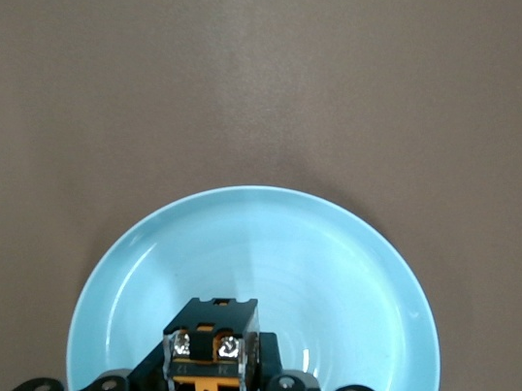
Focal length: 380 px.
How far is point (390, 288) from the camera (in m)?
0.19
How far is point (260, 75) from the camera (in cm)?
19.3
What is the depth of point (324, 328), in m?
0.20
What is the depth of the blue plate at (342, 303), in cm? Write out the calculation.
True span ≈ 17.0 cm
Edges: (88, 280), (431, 315)
Span in pixels = √((431 − 88)² + (315 − 280)²) = 345 px
Distance from the camera = focal length × true span ÷ span in pixels = 380 × 17.0 ÷ 345 = 18.7 cm
